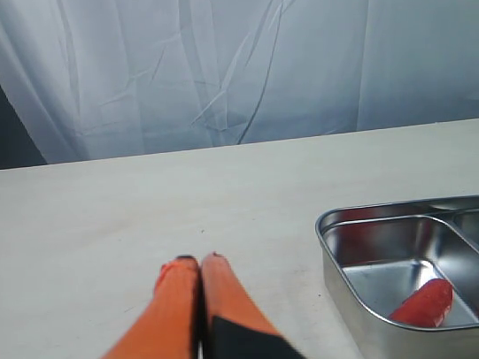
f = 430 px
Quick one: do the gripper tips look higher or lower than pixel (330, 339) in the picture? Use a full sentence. The gripper tips are higher in the picture.
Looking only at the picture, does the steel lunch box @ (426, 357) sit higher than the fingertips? No.
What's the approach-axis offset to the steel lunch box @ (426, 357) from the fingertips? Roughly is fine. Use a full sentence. The axial distance from the jaws to the steel lunch box @ (426, 357) is 133 mm.
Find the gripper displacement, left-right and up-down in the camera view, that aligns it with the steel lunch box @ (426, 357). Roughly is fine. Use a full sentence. Depth aside, aligning with the steel lunch box @ (426, 357) needs a move of 154 mm right and 149 mm down.
